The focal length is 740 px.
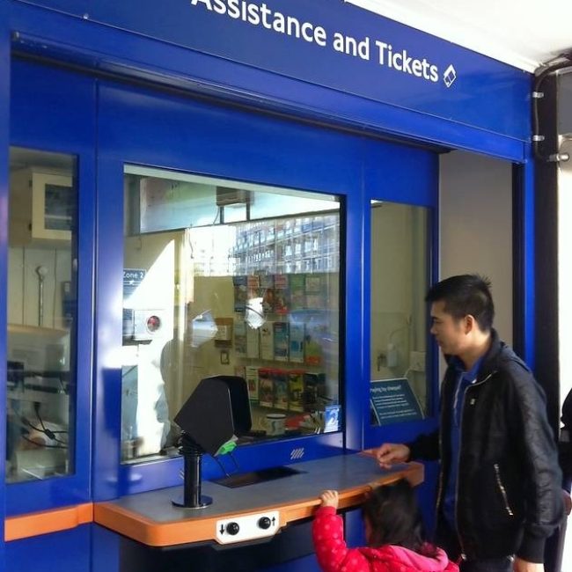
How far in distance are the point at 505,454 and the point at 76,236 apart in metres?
1.48

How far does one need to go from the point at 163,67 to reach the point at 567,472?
7.50 feet

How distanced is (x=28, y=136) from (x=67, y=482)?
1.01 meters

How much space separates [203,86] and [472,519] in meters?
1.56

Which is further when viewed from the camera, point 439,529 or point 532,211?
point 532,211

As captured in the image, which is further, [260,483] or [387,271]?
[387,271]

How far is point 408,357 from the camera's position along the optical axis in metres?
3.46

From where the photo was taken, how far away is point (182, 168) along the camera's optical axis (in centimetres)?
248

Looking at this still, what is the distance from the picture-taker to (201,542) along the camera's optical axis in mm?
1988

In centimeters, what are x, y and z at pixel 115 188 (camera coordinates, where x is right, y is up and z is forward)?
(-53, 30, 227)

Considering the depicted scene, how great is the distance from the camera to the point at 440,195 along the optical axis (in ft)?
11.8

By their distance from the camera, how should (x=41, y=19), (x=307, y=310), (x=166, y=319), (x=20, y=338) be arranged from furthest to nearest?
(x=307, y=310) → (x=166, y=319) → (x=20, y=338) → (x=41, y=19)

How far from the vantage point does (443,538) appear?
2543 mm

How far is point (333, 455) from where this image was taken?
9.69 ft

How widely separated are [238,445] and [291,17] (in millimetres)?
1450

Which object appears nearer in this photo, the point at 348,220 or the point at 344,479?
the point at 344,479

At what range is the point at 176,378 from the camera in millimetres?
2547

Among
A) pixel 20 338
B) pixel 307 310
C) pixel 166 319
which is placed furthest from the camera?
pixel 307 310

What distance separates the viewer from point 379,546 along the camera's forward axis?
7.16 feet

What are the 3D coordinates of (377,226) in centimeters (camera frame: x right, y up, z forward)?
(41, 26, 324)

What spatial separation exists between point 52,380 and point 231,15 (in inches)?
46.7

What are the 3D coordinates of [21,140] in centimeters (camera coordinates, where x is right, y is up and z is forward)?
(-75, 42, 210)

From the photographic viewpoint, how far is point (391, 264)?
3344 millimetres
